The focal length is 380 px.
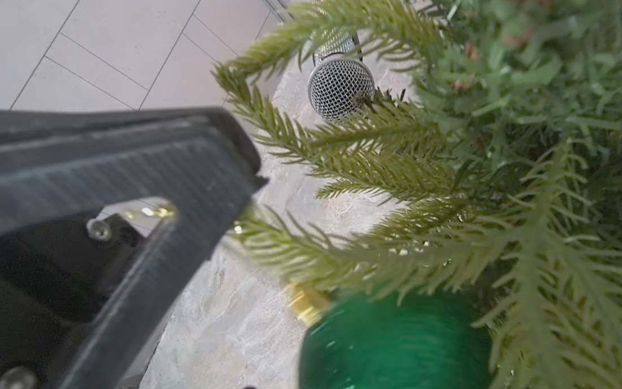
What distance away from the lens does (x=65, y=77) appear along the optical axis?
60.2 cm

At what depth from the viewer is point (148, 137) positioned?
79mm

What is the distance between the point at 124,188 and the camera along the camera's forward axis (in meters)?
0.08

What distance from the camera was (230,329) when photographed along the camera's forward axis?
62.6 centimetres

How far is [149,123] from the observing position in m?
0.08

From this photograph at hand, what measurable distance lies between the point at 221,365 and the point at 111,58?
17.98 inches

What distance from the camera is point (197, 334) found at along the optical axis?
668 millimetres

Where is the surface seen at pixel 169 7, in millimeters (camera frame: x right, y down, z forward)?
(-218, -282, 659)

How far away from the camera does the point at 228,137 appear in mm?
80

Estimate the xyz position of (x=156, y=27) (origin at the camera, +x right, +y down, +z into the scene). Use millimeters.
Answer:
(-235, -249, 656)

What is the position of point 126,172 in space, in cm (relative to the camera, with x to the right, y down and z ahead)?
(-3.4, -0.4, 8.0)

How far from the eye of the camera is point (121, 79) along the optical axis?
25.33 inches

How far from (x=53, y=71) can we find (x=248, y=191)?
0.62 m

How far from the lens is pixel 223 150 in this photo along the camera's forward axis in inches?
3.13
